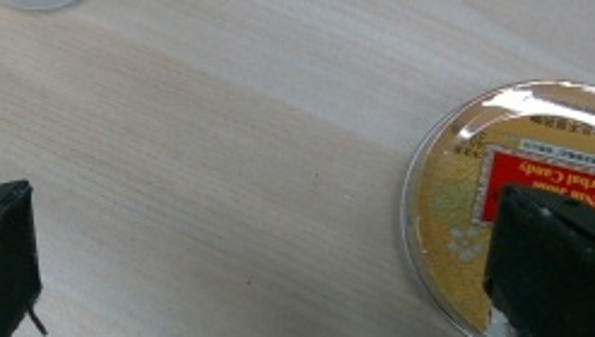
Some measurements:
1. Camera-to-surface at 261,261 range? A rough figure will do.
6 in.
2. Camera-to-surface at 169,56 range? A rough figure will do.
7 in.
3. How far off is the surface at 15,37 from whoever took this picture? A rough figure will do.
6 in.
